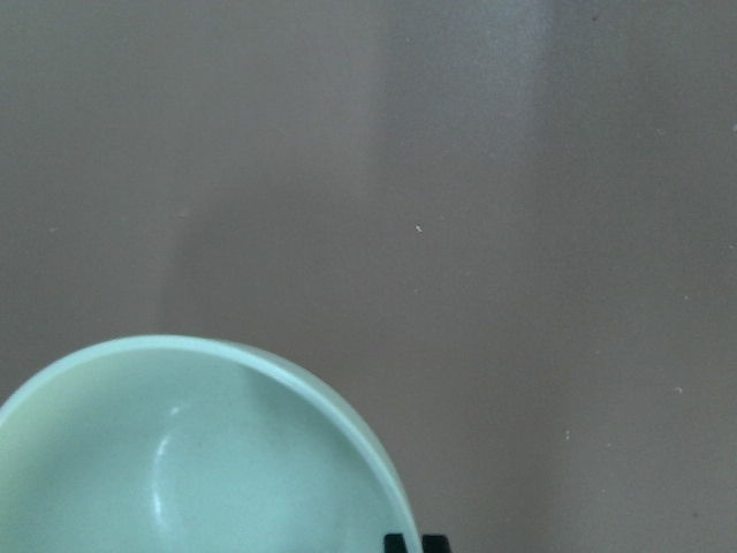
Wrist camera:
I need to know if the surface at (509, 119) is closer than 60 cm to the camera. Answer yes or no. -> yes
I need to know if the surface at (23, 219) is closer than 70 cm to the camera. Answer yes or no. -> yes
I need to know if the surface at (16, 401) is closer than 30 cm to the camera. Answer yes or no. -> yes
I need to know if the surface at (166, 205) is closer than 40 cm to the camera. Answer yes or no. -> yes
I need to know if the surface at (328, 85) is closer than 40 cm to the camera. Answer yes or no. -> yes
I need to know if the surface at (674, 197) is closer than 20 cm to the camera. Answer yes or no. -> no
